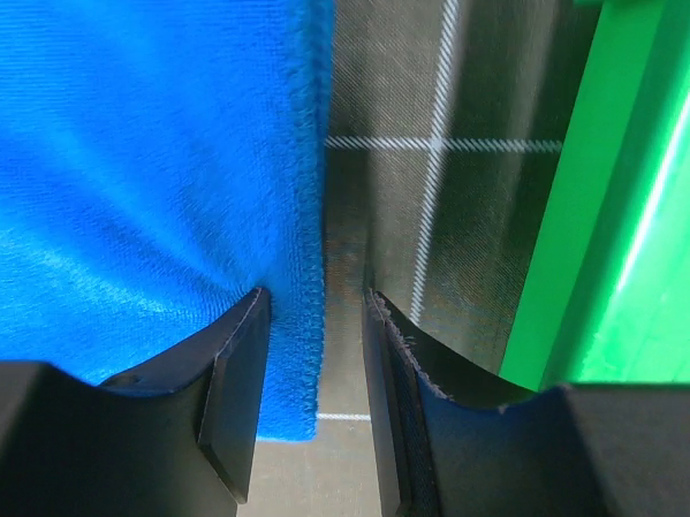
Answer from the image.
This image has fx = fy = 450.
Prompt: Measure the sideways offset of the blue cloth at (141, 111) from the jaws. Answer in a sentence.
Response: In the left-right direction, the blue cloth is displaced from the claw by 0.049 m to the left.

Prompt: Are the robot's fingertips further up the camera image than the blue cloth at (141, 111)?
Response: No.

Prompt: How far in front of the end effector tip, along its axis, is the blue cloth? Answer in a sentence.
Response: The blue cloth lies ahead of the gripper tips, along the gripper axis, by 0.029 m.

